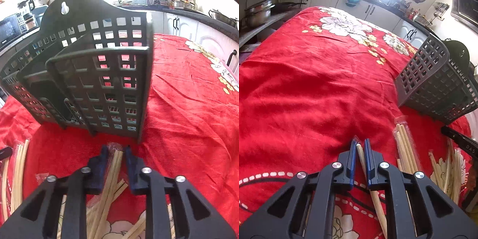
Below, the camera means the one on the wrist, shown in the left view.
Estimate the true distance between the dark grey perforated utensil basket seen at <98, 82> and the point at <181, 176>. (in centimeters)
~9.5 centimeters

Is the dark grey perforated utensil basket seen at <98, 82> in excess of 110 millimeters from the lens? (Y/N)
N

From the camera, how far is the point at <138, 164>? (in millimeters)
~93 millimeters

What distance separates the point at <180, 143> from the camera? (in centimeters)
~11.8 centimeters

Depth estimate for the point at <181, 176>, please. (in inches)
~2.8 inches

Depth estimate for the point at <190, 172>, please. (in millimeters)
~100 millimeters

